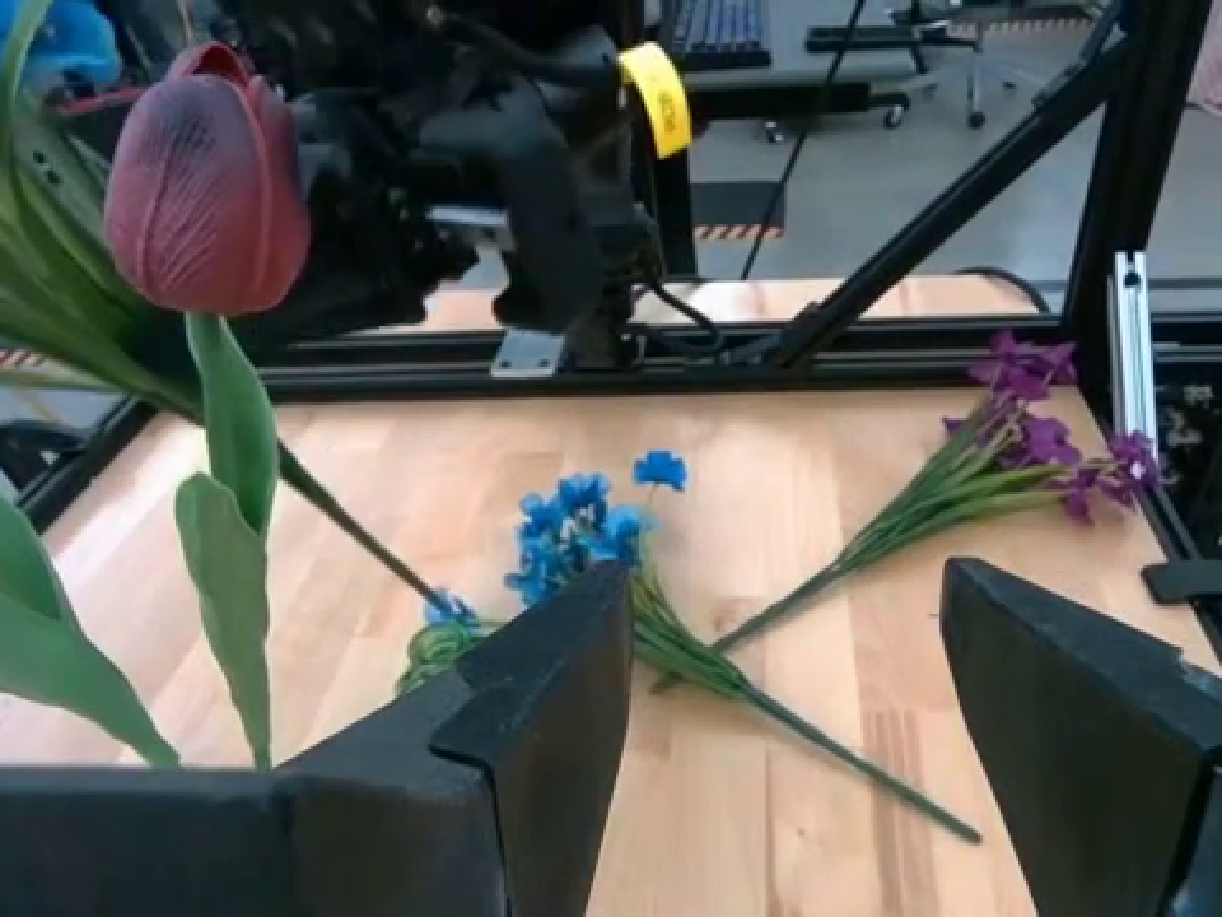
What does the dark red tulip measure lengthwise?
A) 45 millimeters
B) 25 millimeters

A

